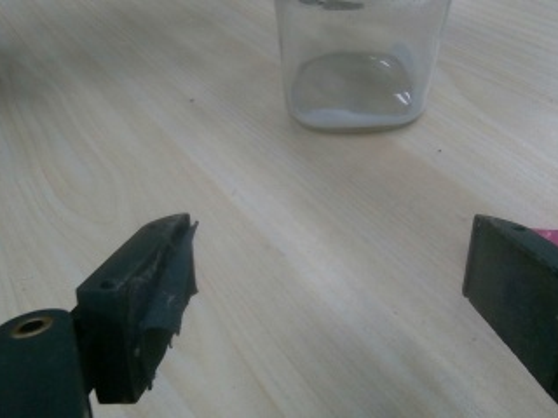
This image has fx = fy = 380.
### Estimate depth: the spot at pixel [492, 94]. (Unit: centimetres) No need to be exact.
20 cm

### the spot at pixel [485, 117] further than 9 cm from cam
yes

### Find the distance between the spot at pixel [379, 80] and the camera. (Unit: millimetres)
214 mm

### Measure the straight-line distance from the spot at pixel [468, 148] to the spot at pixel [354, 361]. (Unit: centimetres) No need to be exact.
12 cm

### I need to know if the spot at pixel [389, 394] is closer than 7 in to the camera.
yes

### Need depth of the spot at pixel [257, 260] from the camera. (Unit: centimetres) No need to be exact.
16 cm

